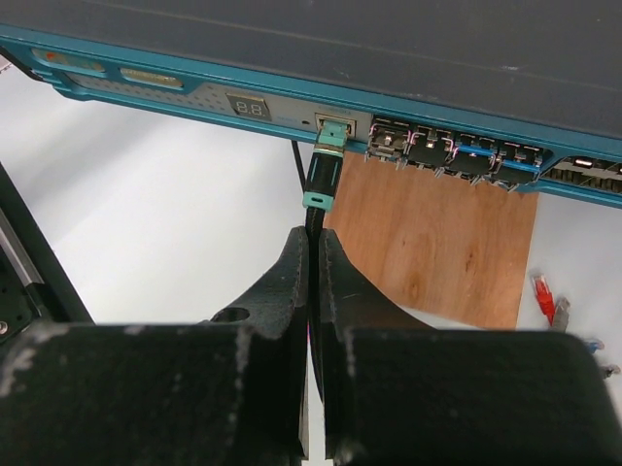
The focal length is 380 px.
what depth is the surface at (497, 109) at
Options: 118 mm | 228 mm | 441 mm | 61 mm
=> 118 mm
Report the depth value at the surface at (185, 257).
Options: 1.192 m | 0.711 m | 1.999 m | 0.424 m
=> 0.424 m
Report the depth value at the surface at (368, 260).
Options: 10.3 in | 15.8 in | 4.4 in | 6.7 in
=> 15.8 in
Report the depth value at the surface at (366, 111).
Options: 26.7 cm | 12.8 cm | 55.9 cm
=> 12.8 cm
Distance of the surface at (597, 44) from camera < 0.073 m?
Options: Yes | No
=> No
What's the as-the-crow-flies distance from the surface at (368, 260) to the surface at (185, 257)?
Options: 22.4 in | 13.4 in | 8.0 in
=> 8.0 in
